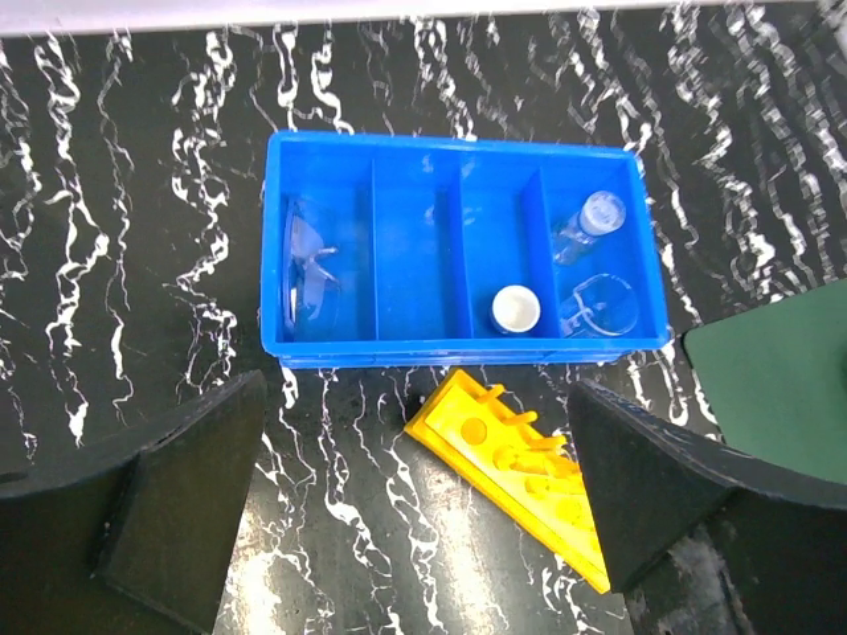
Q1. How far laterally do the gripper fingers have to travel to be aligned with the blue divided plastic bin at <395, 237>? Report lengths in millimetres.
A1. Approximately 31 mm to the left.

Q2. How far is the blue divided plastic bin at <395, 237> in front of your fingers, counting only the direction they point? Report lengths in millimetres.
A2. Estimated 322 mm.

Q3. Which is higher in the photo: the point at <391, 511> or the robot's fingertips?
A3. The robot's fingertips are higher in the photo.

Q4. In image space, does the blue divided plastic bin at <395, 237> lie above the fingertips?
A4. Yes.

